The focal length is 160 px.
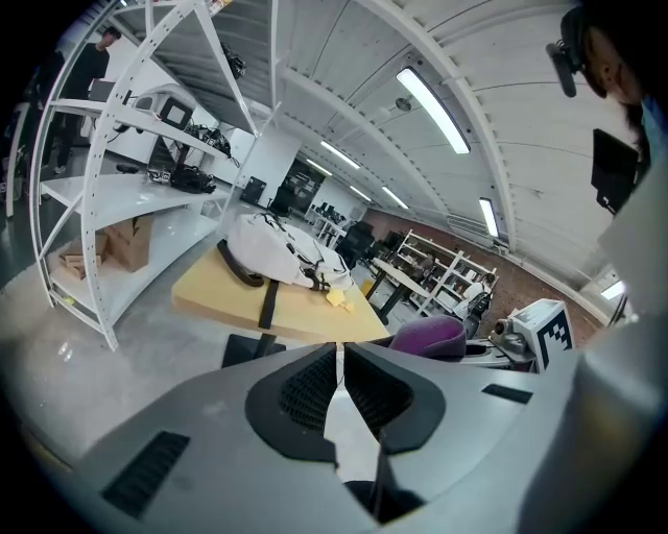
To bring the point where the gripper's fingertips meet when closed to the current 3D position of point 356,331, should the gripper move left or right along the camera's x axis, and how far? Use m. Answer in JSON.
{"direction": "right", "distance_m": 0.049}

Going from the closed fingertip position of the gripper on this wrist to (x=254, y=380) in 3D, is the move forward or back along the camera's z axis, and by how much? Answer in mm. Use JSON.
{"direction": "back", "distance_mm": 55}

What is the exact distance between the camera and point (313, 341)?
35.4cm

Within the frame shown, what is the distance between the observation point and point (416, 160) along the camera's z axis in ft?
8.844

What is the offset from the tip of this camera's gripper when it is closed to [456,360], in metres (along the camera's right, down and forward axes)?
(0.134, 0.058, 0.034)

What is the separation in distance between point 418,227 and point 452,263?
1793 mm

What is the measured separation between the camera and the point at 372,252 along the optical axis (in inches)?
210.01

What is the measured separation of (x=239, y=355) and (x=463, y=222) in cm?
504.2

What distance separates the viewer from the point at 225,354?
2.492 feet

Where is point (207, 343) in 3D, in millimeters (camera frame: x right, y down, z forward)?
(-795, 473, 753)

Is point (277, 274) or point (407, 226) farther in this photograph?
point (407, 226)

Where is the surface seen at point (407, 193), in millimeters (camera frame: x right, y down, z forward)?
(2223, -2312, 4459)

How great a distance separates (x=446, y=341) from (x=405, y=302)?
4382 millimetres

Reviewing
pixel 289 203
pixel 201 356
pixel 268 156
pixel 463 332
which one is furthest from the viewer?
pixel 268 156

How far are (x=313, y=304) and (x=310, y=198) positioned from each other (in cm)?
557.7

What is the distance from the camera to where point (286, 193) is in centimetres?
379.2

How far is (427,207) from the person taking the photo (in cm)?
442.9

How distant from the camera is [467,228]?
11.063 feet

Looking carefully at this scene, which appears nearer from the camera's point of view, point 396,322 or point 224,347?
point 224,347

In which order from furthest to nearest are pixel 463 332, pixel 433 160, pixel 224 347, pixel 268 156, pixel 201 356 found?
1. pixel 268 156
2. pixel 433 160
3. pixel 224 347
4. pixel 201 356
5. pixel 463 332

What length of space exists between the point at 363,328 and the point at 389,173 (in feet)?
15.372

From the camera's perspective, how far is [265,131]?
4.016m

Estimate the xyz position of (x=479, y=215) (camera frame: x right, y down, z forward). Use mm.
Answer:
(3361, -1217, 2868)

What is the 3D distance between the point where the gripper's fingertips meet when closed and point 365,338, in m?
0.362

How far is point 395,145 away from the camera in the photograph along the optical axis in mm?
2635

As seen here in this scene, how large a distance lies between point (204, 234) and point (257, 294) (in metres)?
1.780

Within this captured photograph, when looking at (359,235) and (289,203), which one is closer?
(359,235)
